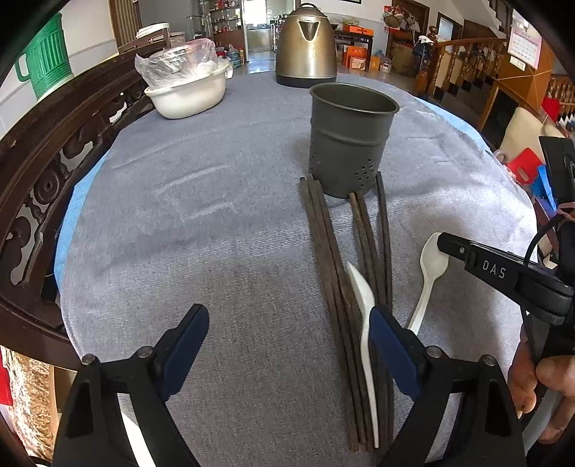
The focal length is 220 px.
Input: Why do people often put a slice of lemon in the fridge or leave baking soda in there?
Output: They do it to help reduce unpleasant smells inside the fridge.
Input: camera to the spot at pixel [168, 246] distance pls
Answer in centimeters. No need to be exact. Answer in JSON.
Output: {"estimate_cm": 19}
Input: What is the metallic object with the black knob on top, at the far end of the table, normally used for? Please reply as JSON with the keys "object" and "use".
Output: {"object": "kettle", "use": "boiling water"}
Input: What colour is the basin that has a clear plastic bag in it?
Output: The basin is white.
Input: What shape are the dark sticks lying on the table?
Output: Long, thin and straight
